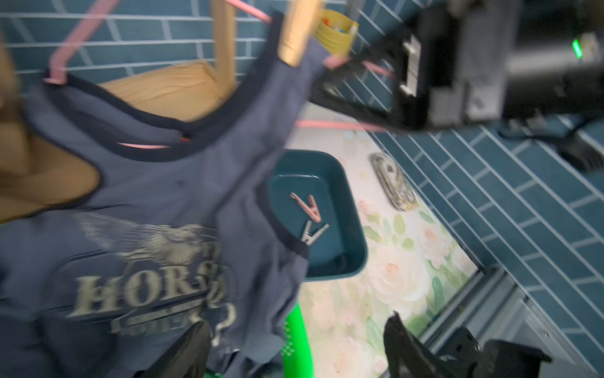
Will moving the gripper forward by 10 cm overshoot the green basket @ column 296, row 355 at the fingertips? yep
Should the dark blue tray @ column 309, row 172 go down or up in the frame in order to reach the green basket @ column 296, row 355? down
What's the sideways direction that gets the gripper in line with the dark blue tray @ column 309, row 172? right
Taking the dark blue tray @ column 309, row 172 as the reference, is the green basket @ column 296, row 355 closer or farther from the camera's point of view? closer
